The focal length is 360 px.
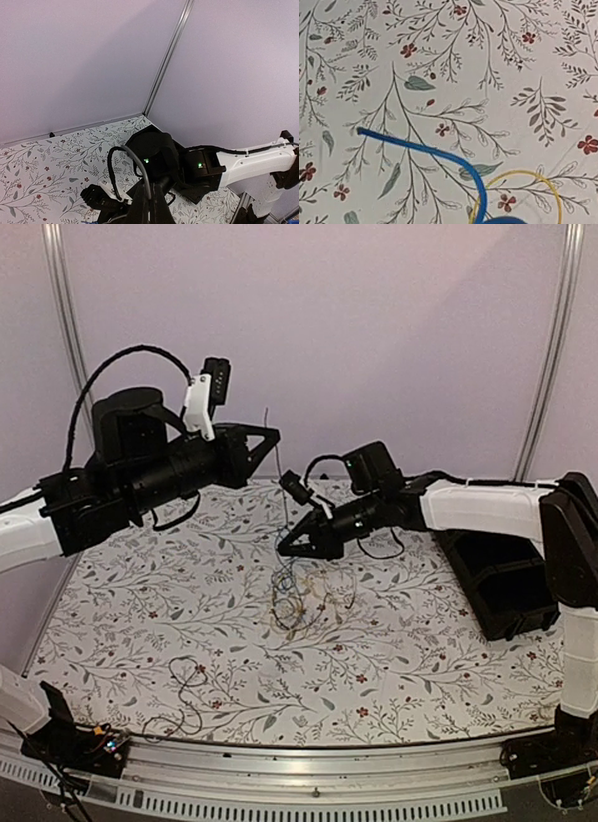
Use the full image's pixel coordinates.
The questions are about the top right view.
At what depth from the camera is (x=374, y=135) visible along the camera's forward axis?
12.77 inches

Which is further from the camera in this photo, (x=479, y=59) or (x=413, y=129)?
(x=479, y=59)

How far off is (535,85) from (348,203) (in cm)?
19.2

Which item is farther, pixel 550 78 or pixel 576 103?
pixel 550 78

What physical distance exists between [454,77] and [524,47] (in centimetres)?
7.5

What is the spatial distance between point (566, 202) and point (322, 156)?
0.220 metres

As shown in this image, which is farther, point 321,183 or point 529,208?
point 321,183

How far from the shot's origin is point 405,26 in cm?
39.9

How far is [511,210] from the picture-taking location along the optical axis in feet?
0.848

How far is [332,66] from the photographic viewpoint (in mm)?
391

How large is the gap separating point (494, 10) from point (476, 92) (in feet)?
0.356

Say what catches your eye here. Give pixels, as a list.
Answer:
- blue cable (416, 147)
- yellow cable (521, 172)

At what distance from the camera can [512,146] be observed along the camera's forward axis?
0.944 feet

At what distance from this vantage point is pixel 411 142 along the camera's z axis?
0.311 m

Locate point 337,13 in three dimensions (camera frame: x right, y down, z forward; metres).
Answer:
(-0.146, -0.132, 0.449)

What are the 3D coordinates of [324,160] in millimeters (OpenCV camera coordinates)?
(-115, 46, 321)

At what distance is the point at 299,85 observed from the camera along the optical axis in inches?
15.24

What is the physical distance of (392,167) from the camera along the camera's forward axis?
30.1 cm
